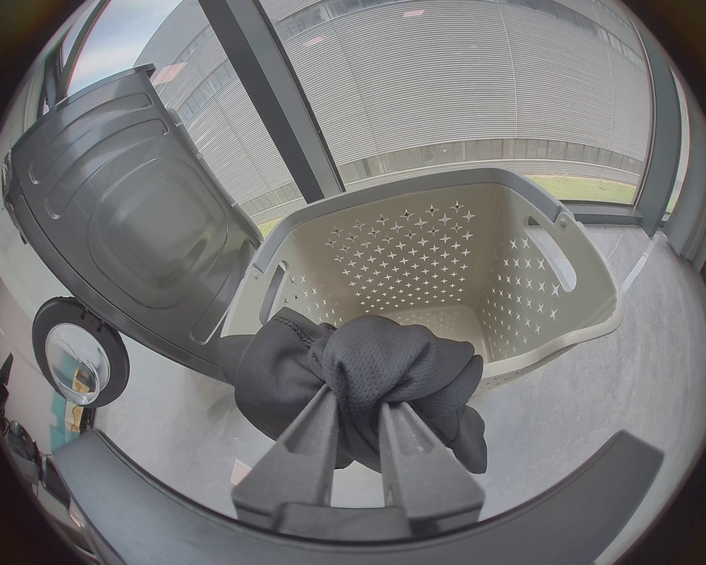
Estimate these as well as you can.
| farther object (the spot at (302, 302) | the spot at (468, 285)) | the spot at (468, 285) |
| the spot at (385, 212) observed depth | 28.9 cm |
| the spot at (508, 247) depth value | 24.4 cm |
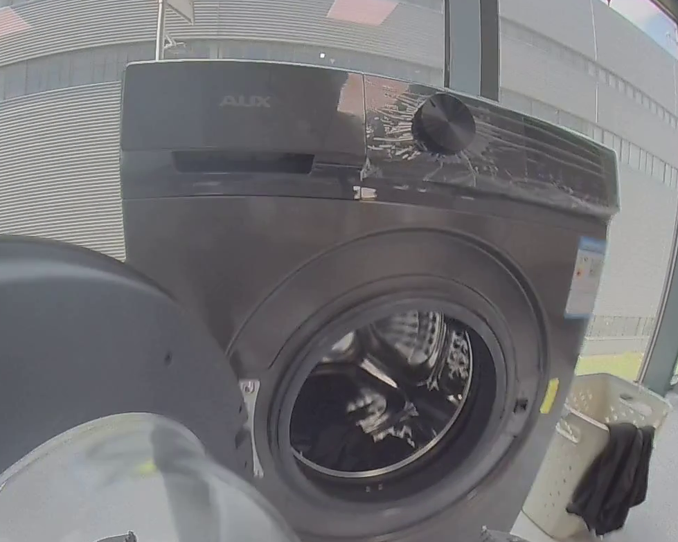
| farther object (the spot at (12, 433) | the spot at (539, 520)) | the spot at (539, 520) |
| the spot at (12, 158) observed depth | 74.7 cm |
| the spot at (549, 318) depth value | 44.1 cm |
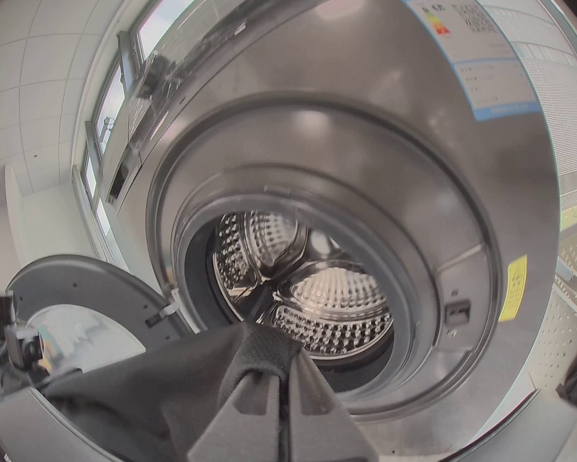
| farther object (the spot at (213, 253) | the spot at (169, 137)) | the spot at (213, 253) |
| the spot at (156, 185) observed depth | 19.9 cm |
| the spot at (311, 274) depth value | 50.4 cm |
